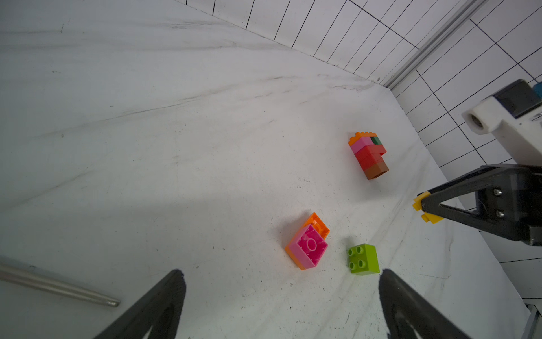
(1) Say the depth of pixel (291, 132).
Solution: roughly 33.4cm
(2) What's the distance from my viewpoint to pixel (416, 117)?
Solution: roughly 67.8cm
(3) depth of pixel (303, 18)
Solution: roughly 46.3cm
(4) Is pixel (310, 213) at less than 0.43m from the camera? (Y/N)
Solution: Y
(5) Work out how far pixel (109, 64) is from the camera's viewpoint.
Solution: roughly 22.8cm
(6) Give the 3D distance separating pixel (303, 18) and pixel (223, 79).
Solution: roughly 29.6cm
